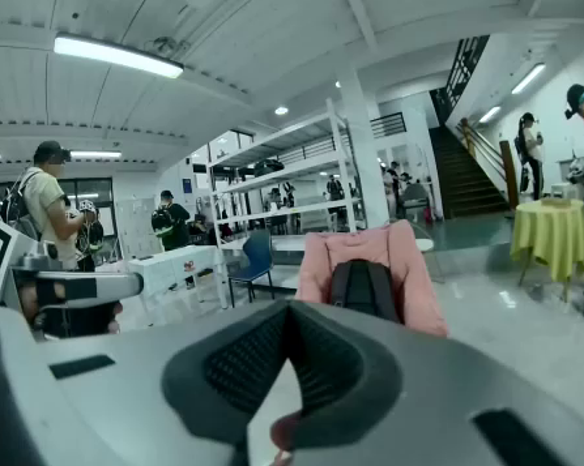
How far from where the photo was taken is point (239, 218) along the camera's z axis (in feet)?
8.339

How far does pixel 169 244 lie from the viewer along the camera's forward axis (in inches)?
108.44

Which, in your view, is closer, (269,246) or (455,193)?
(269,246)

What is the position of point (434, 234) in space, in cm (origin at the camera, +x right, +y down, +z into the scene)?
(208.7, 8.0, 255.4)

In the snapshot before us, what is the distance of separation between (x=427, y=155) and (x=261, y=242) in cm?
346.5

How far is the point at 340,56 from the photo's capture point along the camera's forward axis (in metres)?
1.794

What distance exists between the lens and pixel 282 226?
4.921m

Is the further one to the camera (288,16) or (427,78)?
(427,78)

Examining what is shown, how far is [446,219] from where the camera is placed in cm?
317.9

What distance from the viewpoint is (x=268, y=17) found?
3.906 ft

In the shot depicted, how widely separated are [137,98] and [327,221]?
3.280 meters

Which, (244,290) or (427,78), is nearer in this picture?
(244,290)

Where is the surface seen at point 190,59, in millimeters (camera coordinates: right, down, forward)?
(-1159, -1891, 1521)

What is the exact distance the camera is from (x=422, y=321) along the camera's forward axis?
0.644 metres

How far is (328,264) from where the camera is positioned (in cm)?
118.0

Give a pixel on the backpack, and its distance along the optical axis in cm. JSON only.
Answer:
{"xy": [362, 287], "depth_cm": 87.2}

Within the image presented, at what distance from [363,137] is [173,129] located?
3.449 m

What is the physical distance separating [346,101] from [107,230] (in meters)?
5.720
